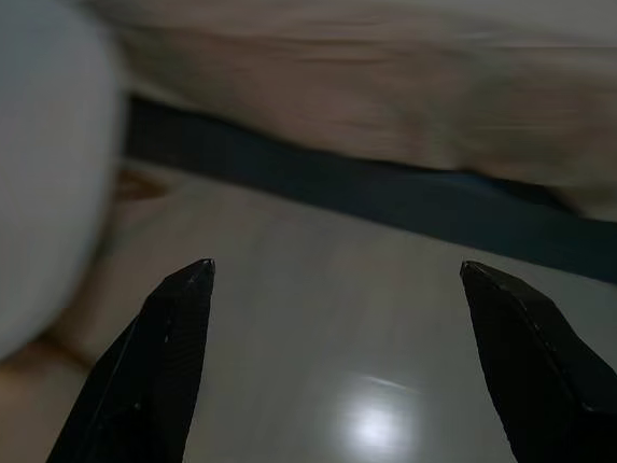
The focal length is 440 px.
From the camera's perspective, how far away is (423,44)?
472 mm

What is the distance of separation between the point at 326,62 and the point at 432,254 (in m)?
0.45

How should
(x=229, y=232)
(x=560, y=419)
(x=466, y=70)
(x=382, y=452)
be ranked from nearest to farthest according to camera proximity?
(x=560, y=419) < (x=466, y=70) < (x=382, y=452) < (x=229, y=232)

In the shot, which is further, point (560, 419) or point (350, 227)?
point (350, 227)

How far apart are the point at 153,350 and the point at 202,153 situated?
75.7cm

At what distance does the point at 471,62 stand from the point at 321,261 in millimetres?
459

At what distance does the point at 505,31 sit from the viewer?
17.21 inches

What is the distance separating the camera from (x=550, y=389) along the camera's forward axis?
0.07 metres

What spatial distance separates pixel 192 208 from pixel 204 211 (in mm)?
25

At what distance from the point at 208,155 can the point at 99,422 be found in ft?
2.53

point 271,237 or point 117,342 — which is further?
point 271,237

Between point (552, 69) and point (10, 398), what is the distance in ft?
3.16

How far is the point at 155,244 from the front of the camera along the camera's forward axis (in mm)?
822

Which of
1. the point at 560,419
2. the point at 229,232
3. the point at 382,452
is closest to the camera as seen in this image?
the point at 560,419

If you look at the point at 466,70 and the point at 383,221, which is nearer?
the point at 466,70

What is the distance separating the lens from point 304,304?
0.80 metres

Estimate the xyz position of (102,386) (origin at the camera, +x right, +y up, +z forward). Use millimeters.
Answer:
(-33, -25, 71)

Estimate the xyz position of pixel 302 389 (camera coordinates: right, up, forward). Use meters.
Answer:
(-0.011, -0.266, 0.749)

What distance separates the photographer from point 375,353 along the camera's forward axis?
767 millimetres

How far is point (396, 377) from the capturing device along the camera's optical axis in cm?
74.9

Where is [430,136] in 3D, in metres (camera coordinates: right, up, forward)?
(0.158, 0.124, 0.566)

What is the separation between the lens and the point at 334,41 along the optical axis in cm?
49.9

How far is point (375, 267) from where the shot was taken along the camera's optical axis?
0.82m
